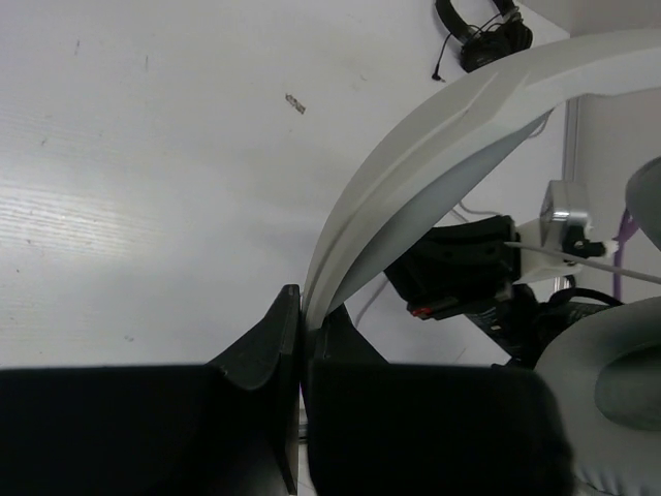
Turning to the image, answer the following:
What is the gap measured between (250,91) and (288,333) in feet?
1.49

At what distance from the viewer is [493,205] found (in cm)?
68.5

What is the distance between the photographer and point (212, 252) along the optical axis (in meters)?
0.47

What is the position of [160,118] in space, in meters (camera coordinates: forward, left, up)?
(0.442, 0.186, 0.146)

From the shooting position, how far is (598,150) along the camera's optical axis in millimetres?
814

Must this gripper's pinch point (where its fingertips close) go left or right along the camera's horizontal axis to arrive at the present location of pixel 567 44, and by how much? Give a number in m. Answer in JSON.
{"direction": "right", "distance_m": 0.055}

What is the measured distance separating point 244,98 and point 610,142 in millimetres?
730

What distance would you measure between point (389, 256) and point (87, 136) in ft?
1.35

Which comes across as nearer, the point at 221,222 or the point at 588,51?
the point at 588,51

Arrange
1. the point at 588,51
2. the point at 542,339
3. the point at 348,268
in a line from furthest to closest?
the point at 542,339
the point at 348,268
the point at 588,51

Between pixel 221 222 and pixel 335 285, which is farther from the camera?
pixel 221 222

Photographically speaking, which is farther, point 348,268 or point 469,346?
point 469,346

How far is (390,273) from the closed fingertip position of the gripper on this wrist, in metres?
0.23

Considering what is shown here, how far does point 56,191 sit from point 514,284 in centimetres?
44.0

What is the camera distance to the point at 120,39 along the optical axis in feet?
1.39

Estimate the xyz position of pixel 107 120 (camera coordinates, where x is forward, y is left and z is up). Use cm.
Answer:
(41.8, 23.1, 13.7)

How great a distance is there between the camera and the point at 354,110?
1.837ft

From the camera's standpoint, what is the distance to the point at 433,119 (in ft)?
0.30

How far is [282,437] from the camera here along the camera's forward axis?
7.4cm

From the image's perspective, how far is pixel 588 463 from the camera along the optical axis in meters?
0.15

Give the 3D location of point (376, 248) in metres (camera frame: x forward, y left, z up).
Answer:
(0.111, -0.013, 0.001)

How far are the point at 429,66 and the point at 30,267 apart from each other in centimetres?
58.5

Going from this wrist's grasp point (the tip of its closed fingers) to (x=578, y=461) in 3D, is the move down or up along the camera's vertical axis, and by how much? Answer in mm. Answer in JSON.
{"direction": "down", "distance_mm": 62}

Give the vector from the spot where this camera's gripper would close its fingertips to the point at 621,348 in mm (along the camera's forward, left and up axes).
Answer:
(16, -126, -23)

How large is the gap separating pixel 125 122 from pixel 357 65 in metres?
0.31

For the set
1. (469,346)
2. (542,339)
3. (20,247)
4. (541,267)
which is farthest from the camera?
(469,346)

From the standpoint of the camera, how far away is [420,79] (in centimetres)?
61.6
